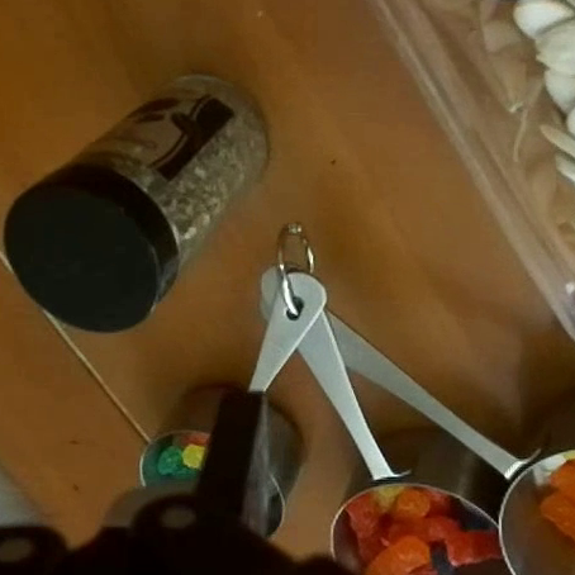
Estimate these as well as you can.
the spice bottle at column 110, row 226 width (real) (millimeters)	41
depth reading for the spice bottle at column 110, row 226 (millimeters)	234
